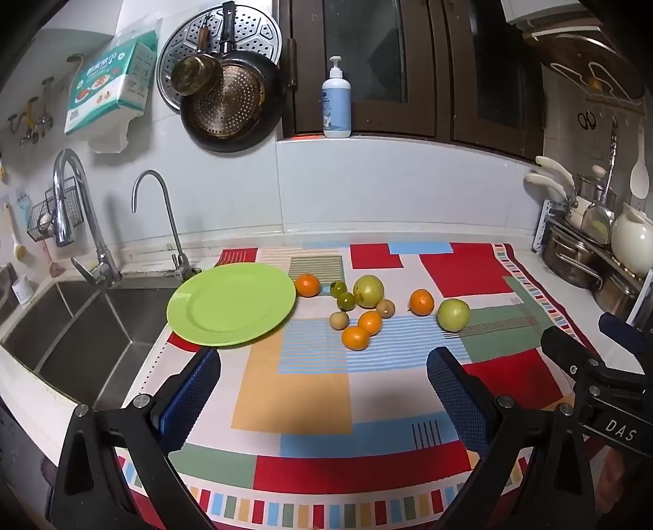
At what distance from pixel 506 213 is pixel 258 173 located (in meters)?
0.633

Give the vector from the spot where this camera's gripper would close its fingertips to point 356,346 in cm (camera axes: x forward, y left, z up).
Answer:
(17.8, -4.1, -5.3)

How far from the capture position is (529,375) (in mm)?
241

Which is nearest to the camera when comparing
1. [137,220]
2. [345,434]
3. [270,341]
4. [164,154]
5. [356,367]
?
[345,434]

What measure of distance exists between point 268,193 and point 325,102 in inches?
9.20

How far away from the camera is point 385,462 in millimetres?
187

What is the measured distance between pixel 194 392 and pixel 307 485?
178 millimetres

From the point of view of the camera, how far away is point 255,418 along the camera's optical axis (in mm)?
233

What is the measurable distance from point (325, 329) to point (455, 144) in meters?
0.545

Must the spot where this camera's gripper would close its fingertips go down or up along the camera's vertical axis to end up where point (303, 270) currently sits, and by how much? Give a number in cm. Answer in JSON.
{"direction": "up", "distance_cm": 4.8}

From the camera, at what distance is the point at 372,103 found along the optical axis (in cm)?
46.6

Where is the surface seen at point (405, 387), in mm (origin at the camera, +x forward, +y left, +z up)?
(262, -96, -129)

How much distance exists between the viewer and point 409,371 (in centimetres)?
28.1

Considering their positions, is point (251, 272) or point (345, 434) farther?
point (251, 272)

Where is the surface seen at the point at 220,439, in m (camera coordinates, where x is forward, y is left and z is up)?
(0.206, 0.108, -0.170)

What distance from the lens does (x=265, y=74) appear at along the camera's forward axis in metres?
0.342

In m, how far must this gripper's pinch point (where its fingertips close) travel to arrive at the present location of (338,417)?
0.155

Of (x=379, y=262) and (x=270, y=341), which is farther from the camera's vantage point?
(x=379, y=262)

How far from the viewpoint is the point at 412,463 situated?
182mm

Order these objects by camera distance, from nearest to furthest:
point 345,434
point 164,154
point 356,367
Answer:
point 345,434
point 356,367
point 164,154

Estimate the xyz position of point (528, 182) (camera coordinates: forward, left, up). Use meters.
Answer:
(0.474, -0.556, 0.259)

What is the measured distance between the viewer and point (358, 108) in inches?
18.60

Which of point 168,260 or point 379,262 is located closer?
point 379,262

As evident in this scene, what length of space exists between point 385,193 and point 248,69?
15.33 inches

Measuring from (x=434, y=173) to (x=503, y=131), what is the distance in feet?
0.970

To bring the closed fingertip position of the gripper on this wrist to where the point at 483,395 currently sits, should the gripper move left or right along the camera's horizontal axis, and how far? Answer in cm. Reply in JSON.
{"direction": "right", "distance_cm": 5.4}

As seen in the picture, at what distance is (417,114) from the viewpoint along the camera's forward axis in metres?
0.472
